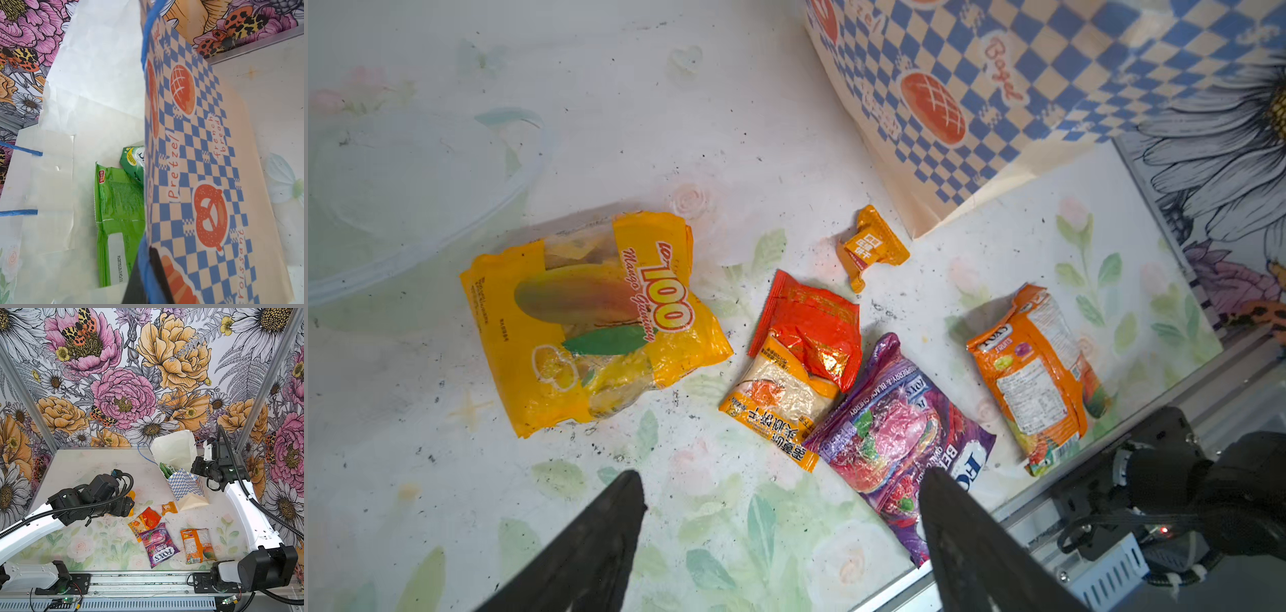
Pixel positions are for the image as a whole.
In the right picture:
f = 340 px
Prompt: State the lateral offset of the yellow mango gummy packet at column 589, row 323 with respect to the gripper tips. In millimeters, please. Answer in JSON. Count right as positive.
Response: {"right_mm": -137}

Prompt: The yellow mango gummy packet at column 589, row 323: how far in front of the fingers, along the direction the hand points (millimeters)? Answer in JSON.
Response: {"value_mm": 151}

